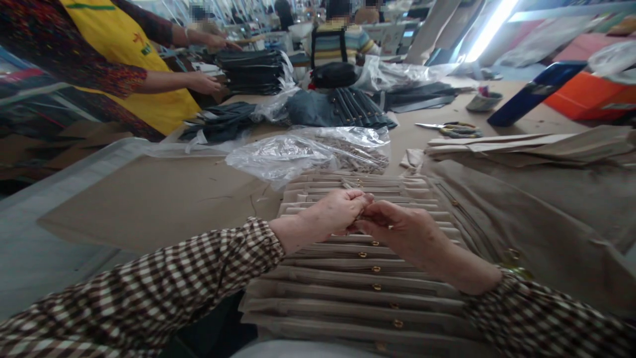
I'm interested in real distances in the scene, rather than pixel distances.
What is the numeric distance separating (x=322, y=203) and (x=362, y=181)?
0.194m

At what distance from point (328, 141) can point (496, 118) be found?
0.552 meters

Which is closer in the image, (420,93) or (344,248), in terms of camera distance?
(344,248)

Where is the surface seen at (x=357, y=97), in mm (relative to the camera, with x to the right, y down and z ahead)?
(144, -419, 586)

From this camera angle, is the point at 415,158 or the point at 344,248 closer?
the point at 344,248

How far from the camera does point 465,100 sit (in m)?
0.629

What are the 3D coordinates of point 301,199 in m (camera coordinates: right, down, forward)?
(-0.039, 0.053, 0.338)

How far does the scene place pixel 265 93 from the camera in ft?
2.766

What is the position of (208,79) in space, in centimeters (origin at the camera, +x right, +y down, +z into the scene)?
(-45.2, -55.3, 63.6)

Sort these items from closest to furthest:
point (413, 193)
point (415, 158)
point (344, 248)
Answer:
point (344, 248) < point (413, 193) < point (415, 158)

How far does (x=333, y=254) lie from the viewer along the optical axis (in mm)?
252

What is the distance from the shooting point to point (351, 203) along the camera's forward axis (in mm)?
204

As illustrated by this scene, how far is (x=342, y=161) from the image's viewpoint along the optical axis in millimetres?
423

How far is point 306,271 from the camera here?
0.767ft

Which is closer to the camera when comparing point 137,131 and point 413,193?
point 413,193

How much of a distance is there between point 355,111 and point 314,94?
21.1 cm

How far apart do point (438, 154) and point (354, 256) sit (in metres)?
0.391

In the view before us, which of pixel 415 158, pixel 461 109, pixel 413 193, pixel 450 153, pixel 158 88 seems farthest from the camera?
pixel 461 109

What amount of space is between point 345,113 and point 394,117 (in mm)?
206

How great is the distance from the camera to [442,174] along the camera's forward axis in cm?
35.2

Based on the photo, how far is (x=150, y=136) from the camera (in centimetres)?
72.7

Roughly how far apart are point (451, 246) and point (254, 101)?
102.3 cm

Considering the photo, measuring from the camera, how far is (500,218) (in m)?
0.276
